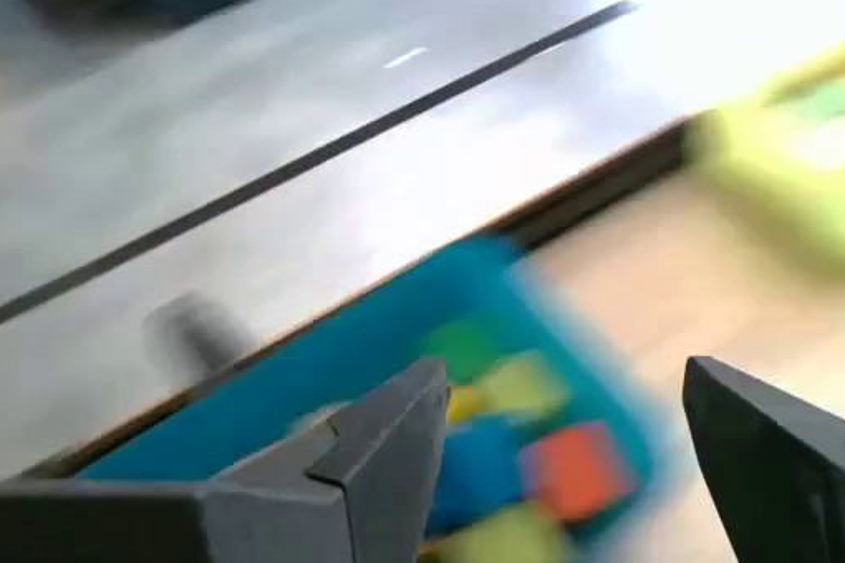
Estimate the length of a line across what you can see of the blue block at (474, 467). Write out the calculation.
Physical size ≈ 3.6 cm
Edges: (474, 418), (474, 520)
Apparent size = 520 - 418 = 102 px
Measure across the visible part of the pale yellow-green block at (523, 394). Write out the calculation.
Physical size ≈ 3.0 cm
Edges: (498, 363), (543, 418)
Apparent size = sqrt((543 - 498)^2 + (418 - 363)^2) = 71 px
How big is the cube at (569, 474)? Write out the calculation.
Physical size ≈ 3.3 cm
Edges: (533, 494), (616, 451)
Apparent size = sqrt((616 - 533)^2 + (494 - 451)^2) = 93 px
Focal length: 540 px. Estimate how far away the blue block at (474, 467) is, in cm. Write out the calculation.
Depth = focal length * physical size / apparent size = 540 * 3.6 / 102 = 19.1 cm
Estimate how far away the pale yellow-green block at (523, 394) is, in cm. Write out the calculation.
Depth = focal length * physical size / apparent size = 540 * 3.0 / 71 = 22.8 cm
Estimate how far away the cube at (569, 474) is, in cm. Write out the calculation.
Depth = focal length * physical size / apparent size = 540 * 3.3 / 93 = 19.2 cm
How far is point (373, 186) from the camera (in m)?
1.536
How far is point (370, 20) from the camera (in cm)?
202.3
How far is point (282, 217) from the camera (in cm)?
150.7
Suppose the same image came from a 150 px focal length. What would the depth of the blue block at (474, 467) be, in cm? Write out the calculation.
Depth = focal length * physical size / apparent size = 150 * 3.6 / 102 = 5.3 cm
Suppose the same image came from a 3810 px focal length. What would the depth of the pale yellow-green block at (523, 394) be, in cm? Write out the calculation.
Depth = focal length * physical size / apparent size = 3810 * 3.0 / 71 = 161.0 cm
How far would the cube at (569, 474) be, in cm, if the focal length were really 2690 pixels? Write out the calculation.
Depth = focal length * physical size / apparent size = 2690 * 3.3 / 93 = 95.5 cm
